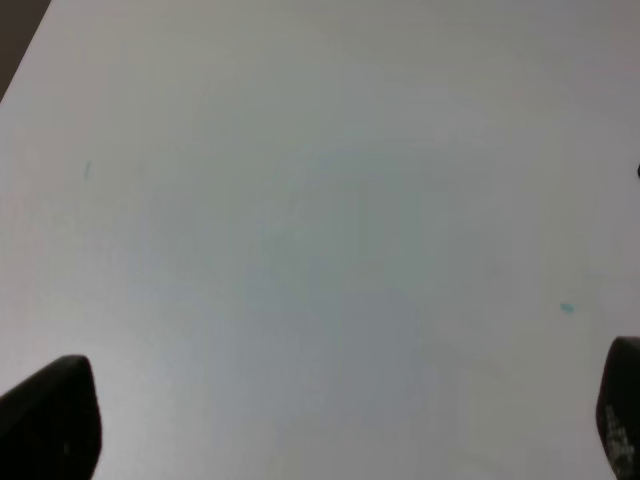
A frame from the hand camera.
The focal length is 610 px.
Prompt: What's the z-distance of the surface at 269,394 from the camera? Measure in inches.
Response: 13.9 inches.

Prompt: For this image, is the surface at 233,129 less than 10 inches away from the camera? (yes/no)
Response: No.

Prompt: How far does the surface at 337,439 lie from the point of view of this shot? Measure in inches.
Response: 13.5 inches.

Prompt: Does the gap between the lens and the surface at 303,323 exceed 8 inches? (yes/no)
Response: Yes.

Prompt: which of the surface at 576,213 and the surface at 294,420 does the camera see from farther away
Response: The surface at 576,213.

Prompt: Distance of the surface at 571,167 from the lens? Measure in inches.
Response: 18.4 inches.

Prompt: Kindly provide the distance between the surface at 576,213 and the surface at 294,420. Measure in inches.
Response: 10.0 inches.

